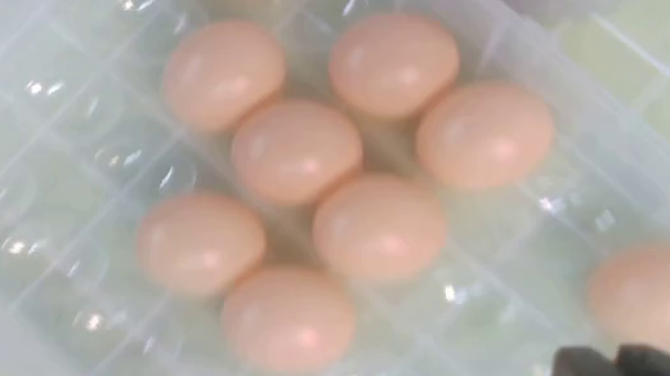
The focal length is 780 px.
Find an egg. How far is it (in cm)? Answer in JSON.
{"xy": [392, 61], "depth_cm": 31.6}
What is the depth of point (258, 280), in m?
0.32
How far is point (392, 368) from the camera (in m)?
0.34
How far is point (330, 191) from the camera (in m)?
0.32
